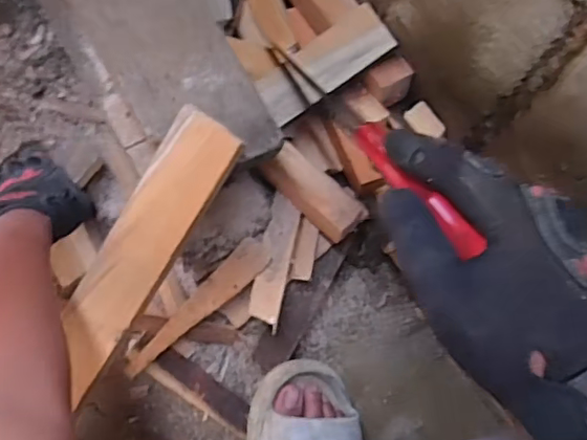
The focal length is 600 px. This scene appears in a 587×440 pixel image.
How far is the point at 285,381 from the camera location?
0.619 metres

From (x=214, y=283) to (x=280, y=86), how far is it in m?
0.224

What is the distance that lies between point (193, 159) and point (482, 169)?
264mm

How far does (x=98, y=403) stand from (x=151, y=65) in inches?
16.21

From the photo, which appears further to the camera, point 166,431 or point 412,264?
point 166,431

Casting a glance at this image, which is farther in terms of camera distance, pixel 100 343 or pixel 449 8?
pixel 100 343

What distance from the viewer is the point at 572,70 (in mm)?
398

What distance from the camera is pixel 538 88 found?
0.451m

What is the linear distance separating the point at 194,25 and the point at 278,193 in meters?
0.209

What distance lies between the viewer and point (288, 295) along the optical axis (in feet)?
2.284

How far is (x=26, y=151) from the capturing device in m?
0.646

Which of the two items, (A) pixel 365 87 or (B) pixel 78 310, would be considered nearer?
(B) pixel 78 310

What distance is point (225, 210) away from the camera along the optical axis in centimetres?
64.5

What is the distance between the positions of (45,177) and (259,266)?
0.232 m

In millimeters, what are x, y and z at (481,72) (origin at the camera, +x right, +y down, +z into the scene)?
(155, -122, 497)

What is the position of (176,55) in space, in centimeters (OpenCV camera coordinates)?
(-10.4, -14.7, 53.8)

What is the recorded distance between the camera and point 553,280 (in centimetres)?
27.2

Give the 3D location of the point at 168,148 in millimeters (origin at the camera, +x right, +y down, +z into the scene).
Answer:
(-104, -60, 500)

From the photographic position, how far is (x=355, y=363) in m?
0.710

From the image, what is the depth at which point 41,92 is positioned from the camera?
2.492 feet

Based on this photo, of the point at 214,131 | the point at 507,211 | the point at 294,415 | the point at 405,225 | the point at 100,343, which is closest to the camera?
the point at 507,211

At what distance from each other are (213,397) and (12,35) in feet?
1.697

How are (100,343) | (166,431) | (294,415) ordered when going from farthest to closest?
1. (166,431)
2. (294,415)
3. (100,343)
